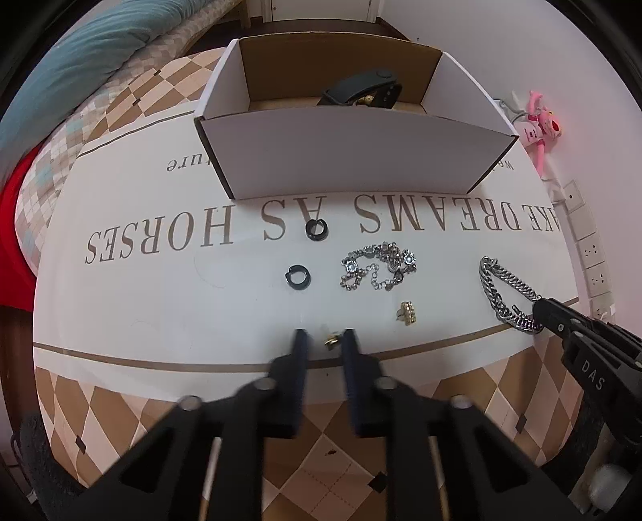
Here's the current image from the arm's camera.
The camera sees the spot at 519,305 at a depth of 14.1 cm.
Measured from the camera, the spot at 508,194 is 17.1 cm away.
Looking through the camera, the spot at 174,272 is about 13.5 cm away.
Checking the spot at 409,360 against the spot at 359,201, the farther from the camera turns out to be the spot at 359,201.
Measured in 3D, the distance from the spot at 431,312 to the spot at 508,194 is 14.6 cm.
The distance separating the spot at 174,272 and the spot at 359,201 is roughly 12.7 cm.
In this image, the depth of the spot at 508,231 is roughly 15.9 cm.
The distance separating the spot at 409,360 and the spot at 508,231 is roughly 13.6 cm.
